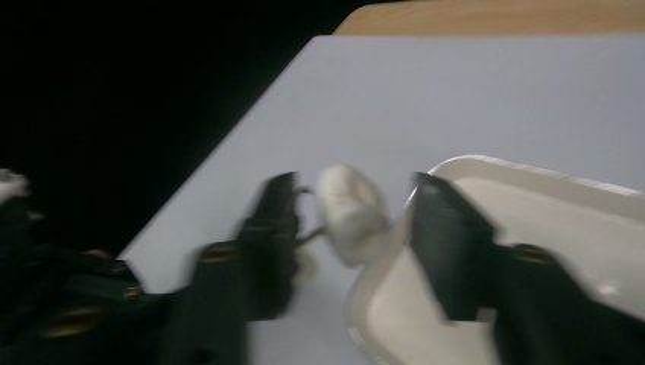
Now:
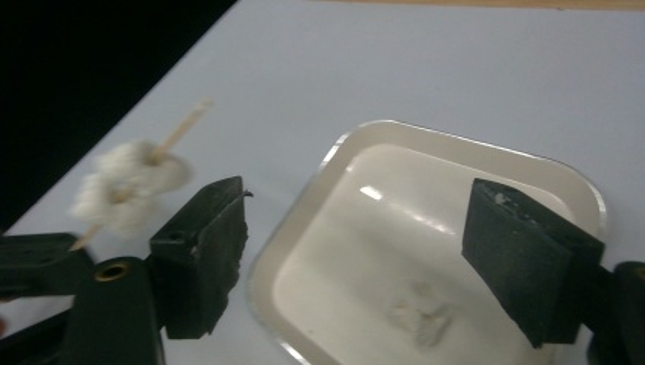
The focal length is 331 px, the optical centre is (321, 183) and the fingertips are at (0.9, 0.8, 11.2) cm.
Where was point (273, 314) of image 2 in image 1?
[371, 340]
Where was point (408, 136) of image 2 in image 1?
[497, 170]
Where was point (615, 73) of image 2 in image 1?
out of view
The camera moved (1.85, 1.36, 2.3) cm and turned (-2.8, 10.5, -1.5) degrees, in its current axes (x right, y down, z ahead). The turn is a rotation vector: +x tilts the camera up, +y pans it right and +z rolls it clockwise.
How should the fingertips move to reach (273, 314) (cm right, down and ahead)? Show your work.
Same point in image 1: (371, 340)
Lens distortion: small
Without the rotation = (371, 340) rotated by (2.8, -10.5, 1.5) degrees = (306, 320)
Parallax in x = 306 - 273 = 33 px
Pixels from centre = 306 - 321 = -15 px
Depth = (focal length * move right - pixels from centre * move ahead) / parallax = (331 * 1.85 - (-15) * 2.3) / 33 = (612.35 - (-34.5)) / 33 = 646.85 / 33 = 19.6 cm
Right of the camera = (x - centre x) * depth / focal length = (273 - 321) * 19.6 / 331 = -2.8 cm
Down from the camera = (y - centre y) * depth / focal length = (314 - 183) * 19.6 / 331 = 7.8 cm
Offset = (right, down, depth) - fingertips = (-2.8, 7.8, 19.6) - (0.9, 0.8, 11.2) = (-3.7, 7.0, 8.4) cm
If I closed now, would that point be between the fingertips? no
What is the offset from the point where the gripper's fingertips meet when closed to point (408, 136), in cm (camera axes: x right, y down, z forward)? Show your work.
Same point in image 1: (497, 170)
Lens distortion: small
Without the rotation = (497, 170) rotated by (2.8, -10.5, 1.5) degrees = (426, 159)
Parallax in y = 159 - 136 = 23 px
Pixels from centre = 159 - 183 = -24 px
Depth = (focal length * move down - pixels from centre * move ahead) / parallax = (331 * 1.36 - (-24) * 2.3) / 23 = (450.16 - (-55.2)) / 23 = 505.36 / 23 = 22.0 cm
Right of the camera = (x - centre x) * depth / focal length = (408 - 321) * 22.0 / 331 = 5.8 cm
Down from the camera = (y - centre y) * depth / focal length = (136 - 183) * 22.0 / 331 = -3.1 cm
Offset = (right, down, depth) - fingertips = (5.8, -3.1, 22.0) - (0.9, 0.8, 11.2) = (4.9, -3.9, 10.8) cm
If I closed now, would that point be between the fingertips? no
